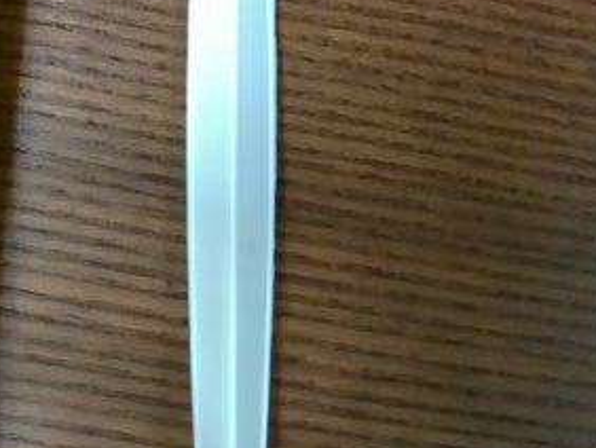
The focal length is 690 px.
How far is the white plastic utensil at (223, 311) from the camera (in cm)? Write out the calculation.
Physical span ≈ 1.1 cm
Opposite edges: (191, 311), (271, 311)
Apparent span = 271 - 191 = 80 px
Depth = focal length · physical span / apparent span = 690 · 1.1 / 80 = 9.5 cm
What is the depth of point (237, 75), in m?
0.087
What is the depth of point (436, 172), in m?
0.090
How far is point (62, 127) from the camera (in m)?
0.088
